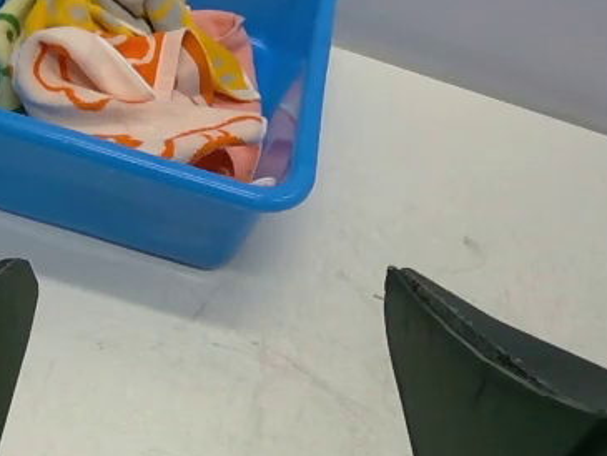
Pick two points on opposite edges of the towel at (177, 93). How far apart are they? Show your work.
Physical size ~ 18.9 cm
Edge pixels: (19, 48), (263, 118)
Size in the image = sqrt((263 - 19)**2 + (118 - 48)**2) = 254 px
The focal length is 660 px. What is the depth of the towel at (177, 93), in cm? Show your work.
Depth = focal length * physical size / size in the image = 660 * 18.9 / 254 = 49.1 cm
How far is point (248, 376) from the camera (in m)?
0.461
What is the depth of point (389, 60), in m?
0.839
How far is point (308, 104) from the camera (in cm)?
47.7
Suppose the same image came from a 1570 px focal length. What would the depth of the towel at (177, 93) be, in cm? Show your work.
Depth = focal length * physical size / size in the image = 1570 * 18.9 / 254 = 116.8 cm
